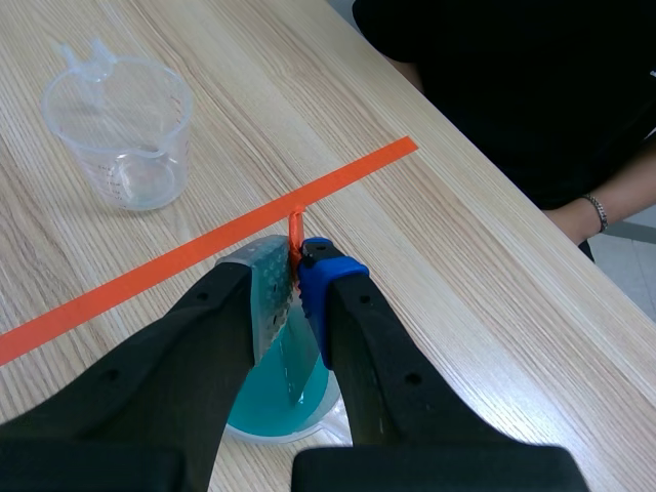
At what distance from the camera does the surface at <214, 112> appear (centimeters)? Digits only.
39.4

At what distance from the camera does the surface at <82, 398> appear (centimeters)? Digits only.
5.8

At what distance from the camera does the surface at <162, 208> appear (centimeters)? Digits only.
33.4

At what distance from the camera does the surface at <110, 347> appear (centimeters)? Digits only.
27.5

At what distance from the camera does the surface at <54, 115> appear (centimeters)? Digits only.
26.2

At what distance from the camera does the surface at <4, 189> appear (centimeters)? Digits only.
31.4

